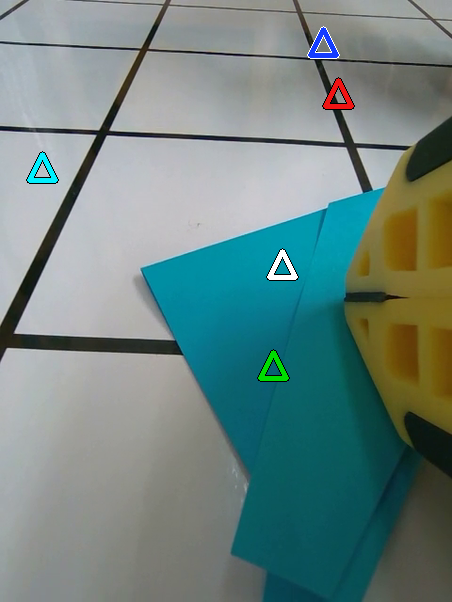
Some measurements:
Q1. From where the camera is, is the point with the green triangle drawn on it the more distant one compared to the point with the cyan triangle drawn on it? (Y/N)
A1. N

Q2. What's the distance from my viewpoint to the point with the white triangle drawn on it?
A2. 10.3 cm

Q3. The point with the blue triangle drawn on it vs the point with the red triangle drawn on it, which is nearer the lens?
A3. the point with the red triangle drawn on it

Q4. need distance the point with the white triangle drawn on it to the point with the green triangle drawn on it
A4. 3.2 cm

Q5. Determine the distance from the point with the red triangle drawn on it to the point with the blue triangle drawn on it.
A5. 7.8 cm

